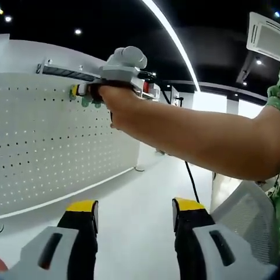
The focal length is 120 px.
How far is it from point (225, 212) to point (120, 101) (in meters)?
0.425

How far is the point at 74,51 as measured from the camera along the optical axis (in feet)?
6.837

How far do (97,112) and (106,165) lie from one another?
0.216m

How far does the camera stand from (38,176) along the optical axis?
24.0 cm

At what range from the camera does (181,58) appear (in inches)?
117.50

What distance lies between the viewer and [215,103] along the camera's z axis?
473.9cm

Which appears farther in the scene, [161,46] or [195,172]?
[161,46]

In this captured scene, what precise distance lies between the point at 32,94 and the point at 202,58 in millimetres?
4034

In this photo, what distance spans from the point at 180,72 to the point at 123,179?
4810mm

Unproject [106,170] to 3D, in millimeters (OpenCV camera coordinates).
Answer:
(-137, 123, 481)

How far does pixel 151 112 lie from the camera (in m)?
0.167

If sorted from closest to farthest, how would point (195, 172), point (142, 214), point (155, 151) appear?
point (142, 214)
point (195, 172)
point (155, 151)

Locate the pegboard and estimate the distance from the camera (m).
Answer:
(31, 151), 0.218 m

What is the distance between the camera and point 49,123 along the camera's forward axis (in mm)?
253

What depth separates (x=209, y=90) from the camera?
4.741 m

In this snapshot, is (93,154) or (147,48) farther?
(147,48)

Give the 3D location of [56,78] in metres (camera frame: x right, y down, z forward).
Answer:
(-0.212, -0.161, 0.234)

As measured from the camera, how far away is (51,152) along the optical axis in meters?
0.271
